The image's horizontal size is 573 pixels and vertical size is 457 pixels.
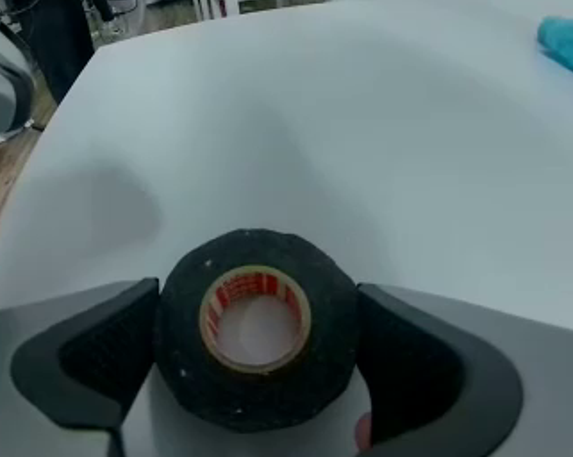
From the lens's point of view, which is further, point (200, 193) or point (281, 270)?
point (200, 193)

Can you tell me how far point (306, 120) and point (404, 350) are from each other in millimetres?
166

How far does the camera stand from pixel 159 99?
0.750ft

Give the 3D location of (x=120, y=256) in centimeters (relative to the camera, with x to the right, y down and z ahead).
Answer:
(-8.9, 1.9, 13.5)

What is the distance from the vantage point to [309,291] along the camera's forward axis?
0.370ft

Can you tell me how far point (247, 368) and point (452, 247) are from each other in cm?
11.0

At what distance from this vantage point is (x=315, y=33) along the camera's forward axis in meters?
0.325

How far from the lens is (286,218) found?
0.147 metres

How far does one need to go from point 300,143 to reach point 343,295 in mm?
110

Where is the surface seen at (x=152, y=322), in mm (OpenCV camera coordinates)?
(-55, 42, 109)

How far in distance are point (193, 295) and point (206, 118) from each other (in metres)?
0.153

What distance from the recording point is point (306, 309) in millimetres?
107

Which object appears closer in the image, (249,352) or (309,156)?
(249,352)

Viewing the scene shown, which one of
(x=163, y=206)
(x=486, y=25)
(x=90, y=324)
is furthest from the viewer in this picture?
(x=486, y=25)

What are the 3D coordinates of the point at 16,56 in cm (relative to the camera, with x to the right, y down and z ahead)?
(-11.8, -6.7, 6.8)

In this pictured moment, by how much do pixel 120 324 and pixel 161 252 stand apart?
0.055m

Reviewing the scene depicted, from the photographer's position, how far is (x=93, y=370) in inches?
2.95

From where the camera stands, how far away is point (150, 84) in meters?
0.250

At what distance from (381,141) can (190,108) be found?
0.165 m

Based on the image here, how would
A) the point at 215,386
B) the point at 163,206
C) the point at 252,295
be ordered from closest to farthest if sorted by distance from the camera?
the point at 215,386 → the point at 252,295 → the point at 163,206

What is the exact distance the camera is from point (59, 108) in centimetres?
23.5

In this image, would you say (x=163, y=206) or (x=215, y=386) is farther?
(x=163, y=206)

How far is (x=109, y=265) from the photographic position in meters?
0.132
